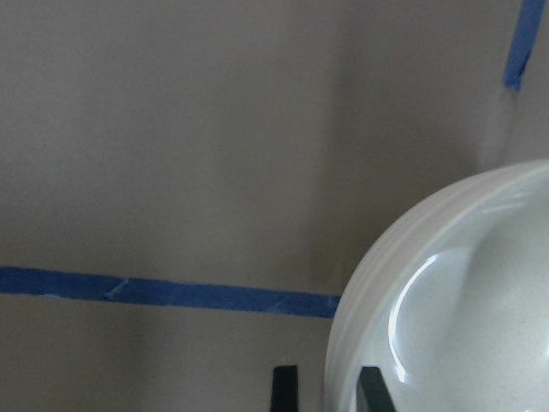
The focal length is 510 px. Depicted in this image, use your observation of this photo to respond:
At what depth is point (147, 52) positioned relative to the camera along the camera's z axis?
172 mm

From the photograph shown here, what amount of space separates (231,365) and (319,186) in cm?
8.0

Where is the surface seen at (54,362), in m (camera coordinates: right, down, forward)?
(-0.082, 0.058, 0.190)

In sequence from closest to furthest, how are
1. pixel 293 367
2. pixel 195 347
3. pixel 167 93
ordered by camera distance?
pixel 293 367 < pixel 167 93 < pixel 195 347

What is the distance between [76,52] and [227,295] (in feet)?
0.330

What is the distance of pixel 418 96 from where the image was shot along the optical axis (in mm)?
191

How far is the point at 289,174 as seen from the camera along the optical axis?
0.190m

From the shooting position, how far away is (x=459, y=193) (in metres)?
0.182

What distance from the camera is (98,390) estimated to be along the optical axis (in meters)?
0.195

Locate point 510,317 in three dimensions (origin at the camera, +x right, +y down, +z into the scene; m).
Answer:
(0.099, 0.047, 0.209)

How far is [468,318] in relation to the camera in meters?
0.209

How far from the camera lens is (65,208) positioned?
17.8 cm

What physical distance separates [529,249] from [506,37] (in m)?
0.084

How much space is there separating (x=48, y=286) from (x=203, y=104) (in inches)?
3.36

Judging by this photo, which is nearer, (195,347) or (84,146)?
(84,146)

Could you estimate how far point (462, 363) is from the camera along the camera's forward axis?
213mm

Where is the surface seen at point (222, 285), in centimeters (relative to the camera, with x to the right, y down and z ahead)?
(-2.0, 3.0, 19.5)

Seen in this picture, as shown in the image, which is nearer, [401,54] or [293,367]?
[293,367]

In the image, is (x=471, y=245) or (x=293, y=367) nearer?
(x=293, y=367)

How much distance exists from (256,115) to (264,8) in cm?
3.6

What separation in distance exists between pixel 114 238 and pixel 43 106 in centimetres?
5.0

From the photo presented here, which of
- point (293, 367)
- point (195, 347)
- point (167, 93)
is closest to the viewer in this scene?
point (293, 367)

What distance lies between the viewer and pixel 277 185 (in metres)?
0.190
